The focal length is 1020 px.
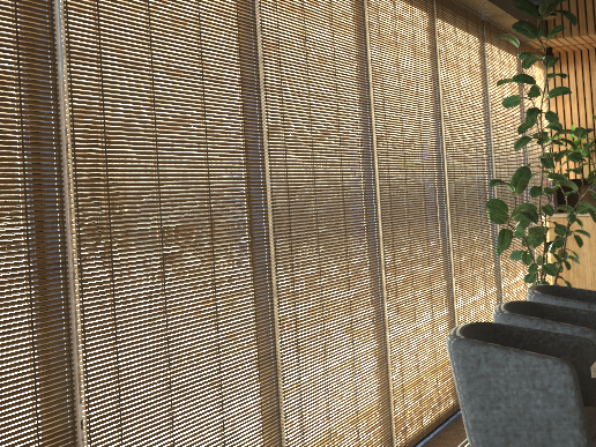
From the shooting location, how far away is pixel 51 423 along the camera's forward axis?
329cm

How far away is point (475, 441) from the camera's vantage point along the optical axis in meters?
4.63

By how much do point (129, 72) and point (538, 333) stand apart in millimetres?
2471

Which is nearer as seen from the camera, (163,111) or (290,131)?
(163,111)

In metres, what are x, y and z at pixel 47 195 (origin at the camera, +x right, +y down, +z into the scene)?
(-0.78, -0.09, 3.30)

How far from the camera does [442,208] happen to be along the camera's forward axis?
23.8ft

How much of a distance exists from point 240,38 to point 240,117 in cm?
35

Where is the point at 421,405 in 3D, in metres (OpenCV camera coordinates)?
(0.79, 1.16, 6.56)

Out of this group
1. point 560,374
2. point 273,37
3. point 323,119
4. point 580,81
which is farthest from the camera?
point 580,81

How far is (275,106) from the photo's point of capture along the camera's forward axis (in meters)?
4.84

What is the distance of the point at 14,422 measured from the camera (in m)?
3.13

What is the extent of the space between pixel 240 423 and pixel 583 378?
5.64 ft

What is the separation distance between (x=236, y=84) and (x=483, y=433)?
1.90 meters

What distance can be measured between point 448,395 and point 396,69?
2.31 meters

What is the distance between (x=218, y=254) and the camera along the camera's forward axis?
14.1ft

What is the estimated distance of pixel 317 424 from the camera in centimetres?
510

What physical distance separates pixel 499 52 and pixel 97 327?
6488 mm

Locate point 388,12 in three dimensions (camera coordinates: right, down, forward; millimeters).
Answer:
(573, -1340, 6406)

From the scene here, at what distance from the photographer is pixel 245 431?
4.42m

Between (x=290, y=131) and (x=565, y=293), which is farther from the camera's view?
(x=565, y=293)

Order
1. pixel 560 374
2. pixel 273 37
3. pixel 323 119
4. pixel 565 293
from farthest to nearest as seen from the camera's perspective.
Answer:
pixel 565 293
pixel 323 119
pixel 273 37
pixel 560 374

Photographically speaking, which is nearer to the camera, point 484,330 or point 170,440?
point 170,440

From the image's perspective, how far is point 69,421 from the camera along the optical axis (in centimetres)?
339
